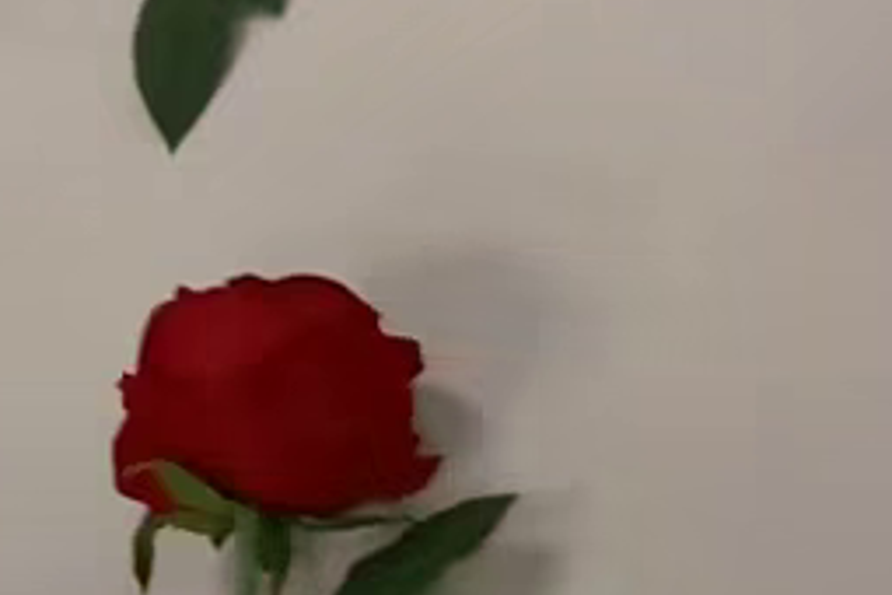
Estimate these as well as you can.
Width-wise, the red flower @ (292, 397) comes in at 75 millimeters.
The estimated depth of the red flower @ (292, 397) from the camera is 346 millimeters.
